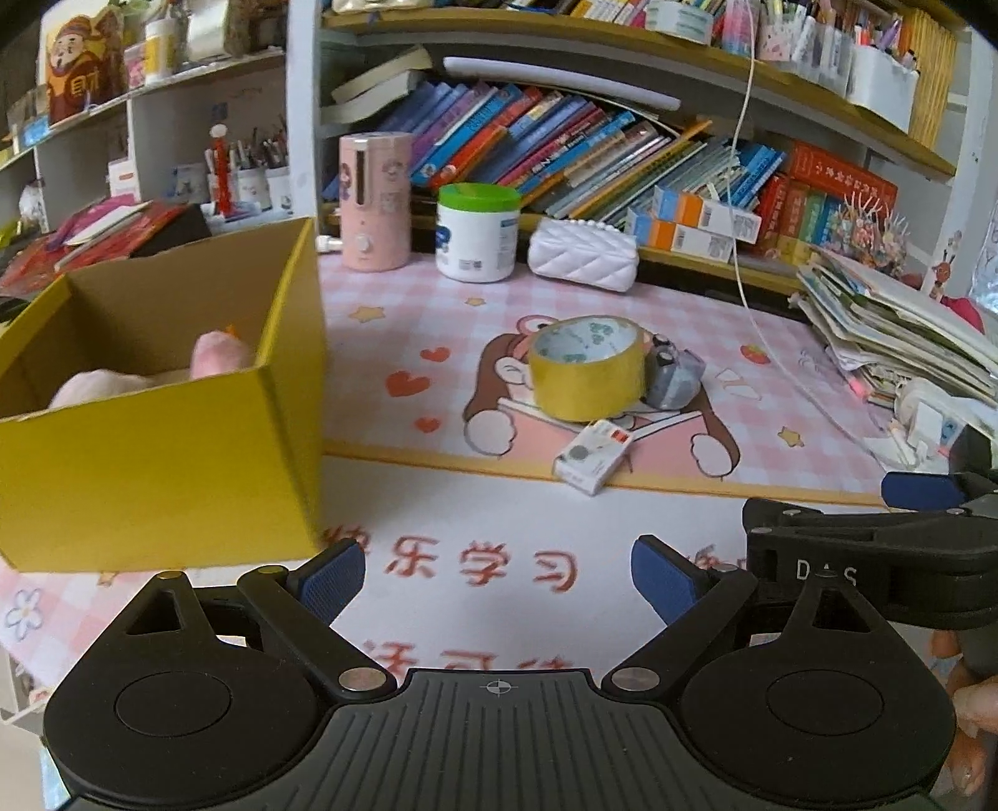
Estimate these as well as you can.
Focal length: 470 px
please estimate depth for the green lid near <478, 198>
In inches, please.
17.7 inches
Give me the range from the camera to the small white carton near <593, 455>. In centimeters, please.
28.8 centimeters
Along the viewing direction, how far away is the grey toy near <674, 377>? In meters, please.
0.331 meters
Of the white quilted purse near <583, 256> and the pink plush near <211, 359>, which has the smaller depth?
The pink plush
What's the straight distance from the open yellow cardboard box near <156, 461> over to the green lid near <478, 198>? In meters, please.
0.409 meters
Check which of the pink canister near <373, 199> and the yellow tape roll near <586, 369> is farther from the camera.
The pink canister
